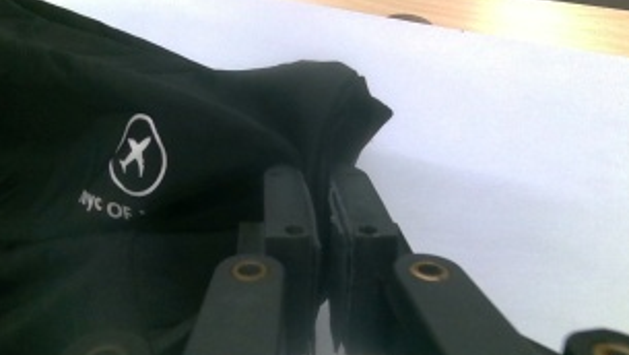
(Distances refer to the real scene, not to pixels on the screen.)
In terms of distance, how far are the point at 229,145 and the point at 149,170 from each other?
37mm

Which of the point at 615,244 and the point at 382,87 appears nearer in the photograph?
the point at 615,244

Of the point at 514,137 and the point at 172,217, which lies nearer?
the point at 172,217

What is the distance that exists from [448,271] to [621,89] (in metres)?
0.300

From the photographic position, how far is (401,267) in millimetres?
73

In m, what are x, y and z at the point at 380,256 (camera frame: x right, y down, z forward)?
(0.011, 0.014, 0.080)

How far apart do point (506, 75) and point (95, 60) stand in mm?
263

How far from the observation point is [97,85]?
160 millimetres

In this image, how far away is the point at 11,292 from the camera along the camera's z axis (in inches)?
6.65

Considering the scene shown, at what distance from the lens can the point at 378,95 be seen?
303 millimetres

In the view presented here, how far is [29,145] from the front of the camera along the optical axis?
0.586 ft

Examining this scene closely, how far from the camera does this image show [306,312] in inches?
3.20

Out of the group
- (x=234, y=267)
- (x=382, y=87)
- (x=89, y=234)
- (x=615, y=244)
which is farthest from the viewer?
(x=382, y=87)

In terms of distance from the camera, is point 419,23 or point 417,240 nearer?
point 417,240

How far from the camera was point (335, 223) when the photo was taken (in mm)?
88

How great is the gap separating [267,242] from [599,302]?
19.4 centimetres

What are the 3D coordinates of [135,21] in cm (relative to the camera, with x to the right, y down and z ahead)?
(-15.3, -13.3, 36.6)

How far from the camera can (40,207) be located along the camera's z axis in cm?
17.7

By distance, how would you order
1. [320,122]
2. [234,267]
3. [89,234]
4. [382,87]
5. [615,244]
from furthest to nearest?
[382,87]
[615,244]
[89,234]
[320,122]
[234,267]

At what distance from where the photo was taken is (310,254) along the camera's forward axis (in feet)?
0.261

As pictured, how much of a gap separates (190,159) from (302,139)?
0.138ft

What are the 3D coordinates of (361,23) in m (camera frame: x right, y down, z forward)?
(0.037, -0.121, 0.357)

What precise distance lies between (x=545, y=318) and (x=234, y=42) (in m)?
0.271
